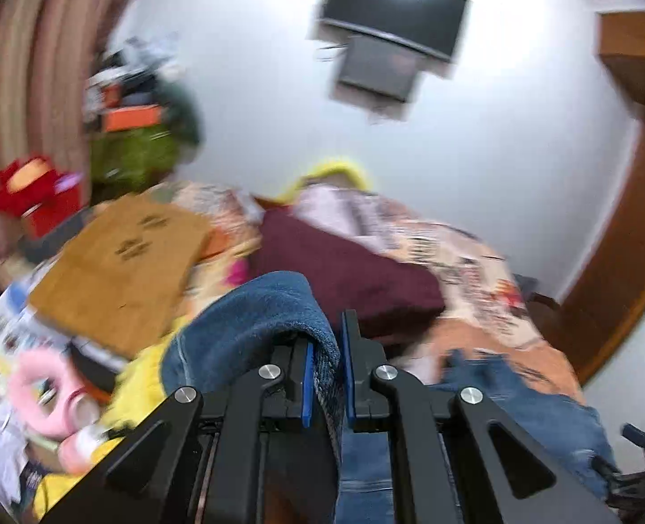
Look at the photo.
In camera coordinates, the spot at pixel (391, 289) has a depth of 31.2 centimetres.
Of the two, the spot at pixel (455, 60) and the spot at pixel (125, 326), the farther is the spot at pixel (455, 60).
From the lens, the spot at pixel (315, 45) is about 110.8 centimetres away.
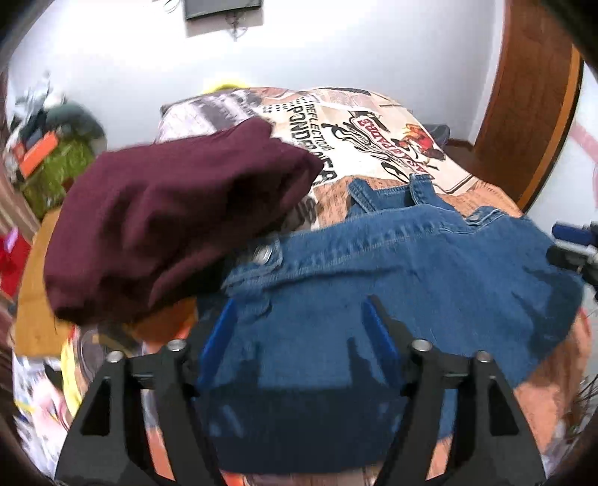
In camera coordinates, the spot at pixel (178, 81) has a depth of 93.1 centimetres.
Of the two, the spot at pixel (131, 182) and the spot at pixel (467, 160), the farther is the spot at pixel (467, 160).
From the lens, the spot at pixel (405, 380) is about 5.9 centimetres away.
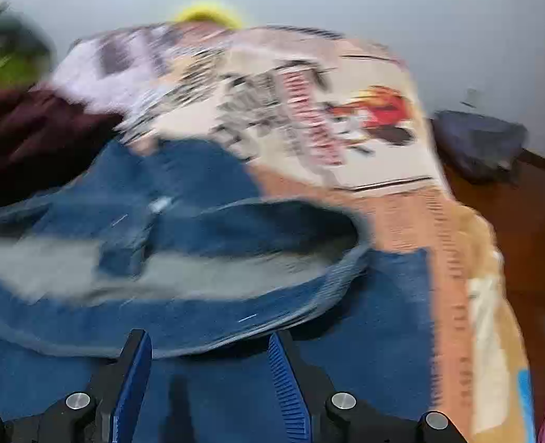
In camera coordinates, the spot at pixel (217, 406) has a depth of 15.2 centimetres.
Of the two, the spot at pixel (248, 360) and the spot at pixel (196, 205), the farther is the spot at pixel (196, 205).
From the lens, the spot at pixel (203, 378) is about 16.6 centimetres away.
